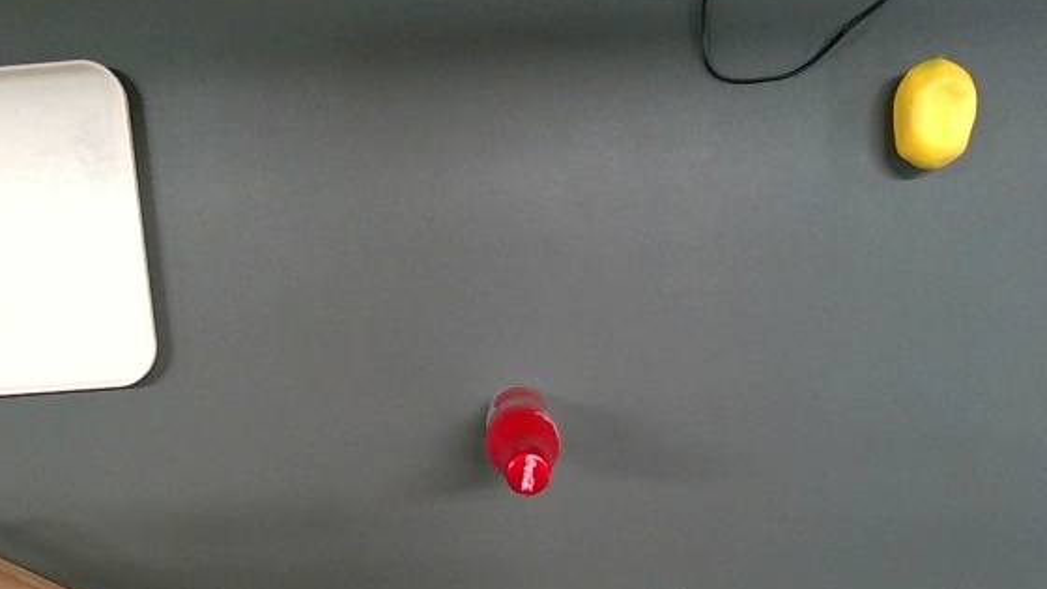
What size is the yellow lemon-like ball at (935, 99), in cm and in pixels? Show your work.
Actual size: about 8.5 cm
Opposite edges: (935, 58), (935, 169)
Size in the image = 169 - 58 = 111 px
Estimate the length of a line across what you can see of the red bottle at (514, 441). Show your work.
Actual size: about 5.0 cm
Opposite edges: (487, 441), (559, 441)
Size in the image = 559 - 487 = 72 px
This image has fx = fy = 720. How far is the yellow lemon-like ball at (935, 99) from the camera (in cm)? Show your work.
Distance from the camera = focal length * actual size / size in the image = 720 * 8.5 / 111 = 55.1 cm
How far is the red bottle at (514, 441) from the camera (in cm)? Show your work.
Distance from the camera = focal length * actual size / size in the image = 720 * 5.0 / 72 = 50.0 cm
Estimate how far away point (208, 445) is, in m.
0.62
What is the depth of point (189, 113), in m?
0.59
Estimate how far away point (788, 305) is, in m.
0.60
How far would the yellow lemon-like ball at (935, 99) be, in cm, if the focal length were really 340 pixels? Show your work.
Distance from the camera = focal length * actual size / size in the image = 340 * 8.5 / 111 = 26.0 cm
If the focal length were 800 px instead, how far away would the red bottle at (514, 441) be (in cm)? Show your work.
Distance from the camera = focal length * actual size / size in the image = 800 * 5.0 / 72 = 55.6 cm
